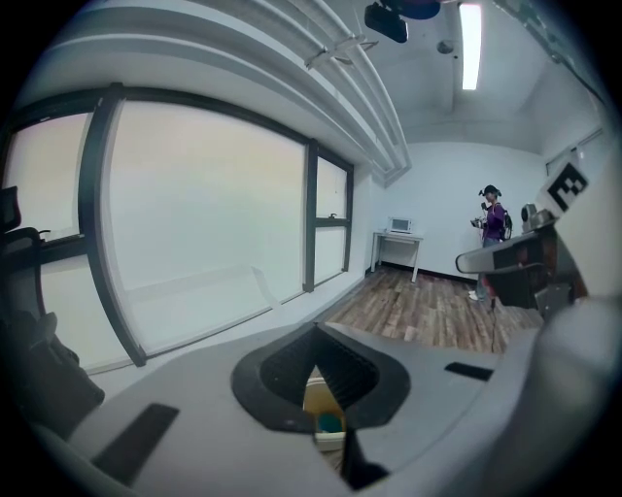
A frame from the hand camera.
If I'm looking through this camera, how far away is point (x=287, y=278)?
Depth: 1.518 m.
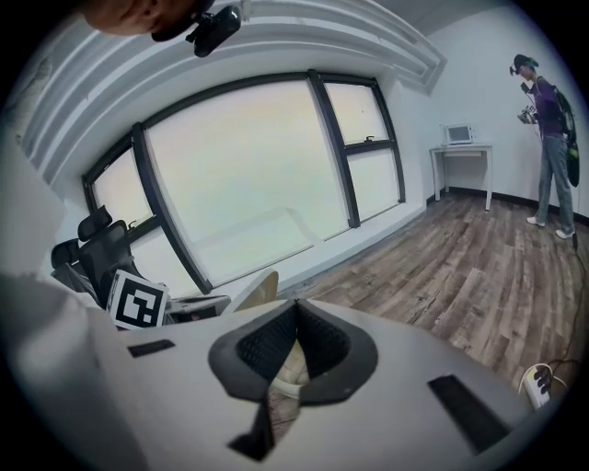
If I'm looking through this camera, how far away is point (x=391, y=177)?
Depth: 1.566 m.
